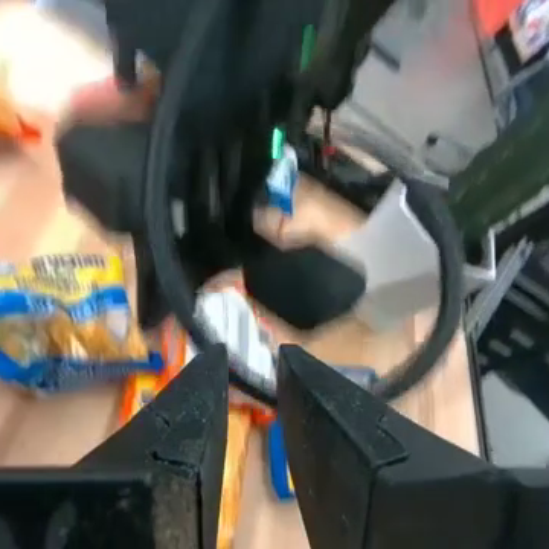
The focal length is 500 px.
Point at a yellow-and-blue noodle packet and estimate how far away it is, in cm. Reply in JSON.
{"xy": [54, 327], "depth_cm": 35.4}
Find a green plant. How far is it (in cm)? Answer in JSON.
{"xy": [537, 150], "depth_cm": 42.6}
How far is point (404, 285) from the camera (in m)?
0.511
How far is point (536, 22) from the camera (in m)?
4.094
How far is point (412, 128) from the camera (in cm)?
306.2
